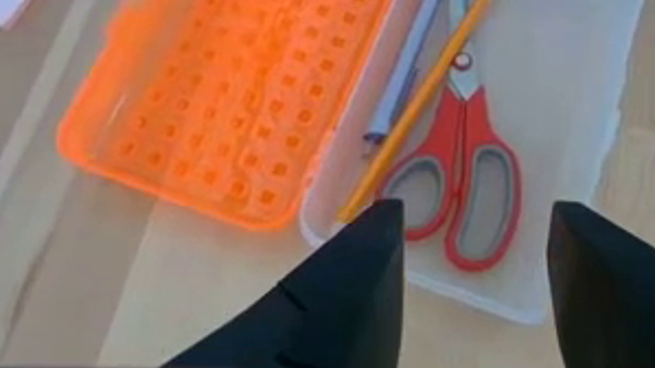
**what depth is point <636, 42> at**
Roughly 40.2 centimetres from the viewpoint.

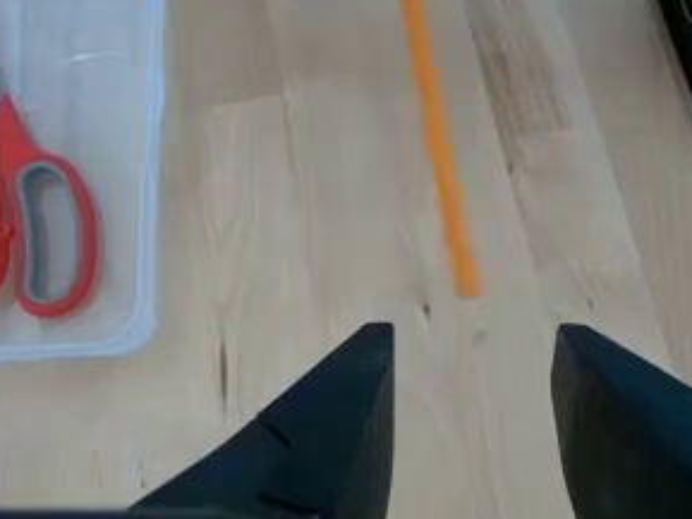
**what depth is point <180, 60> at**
Roughly 37.1 centimetres from the viewpoint.

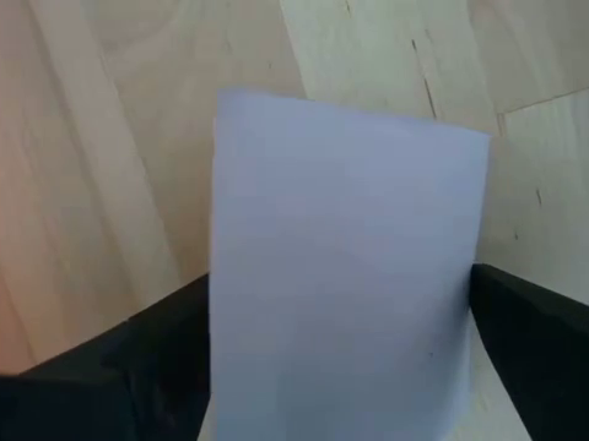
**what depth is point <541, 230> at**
Roughly 10.4 centimetres from the viewpoint.

